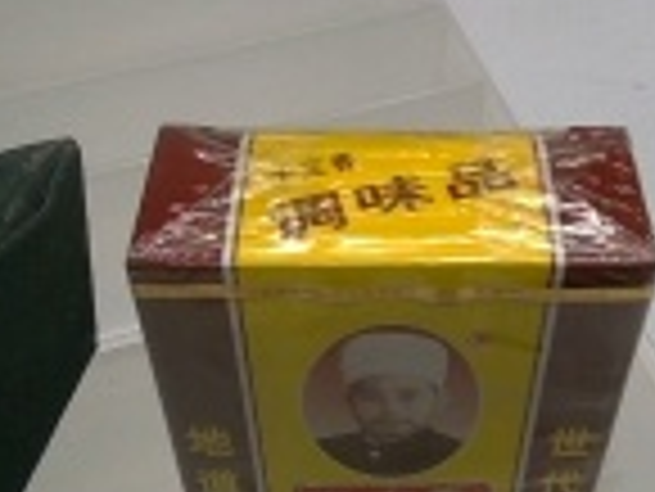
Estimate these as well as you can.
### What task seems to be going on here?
Picking up or handling a packaged product

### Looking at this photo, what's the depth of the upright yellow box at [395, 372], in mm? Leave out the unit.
121

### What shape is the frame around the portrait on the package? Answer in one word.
Oval

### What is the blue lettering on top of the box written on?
The lettering on top of the box is dark rather than blue, and it is on a yellow panel.

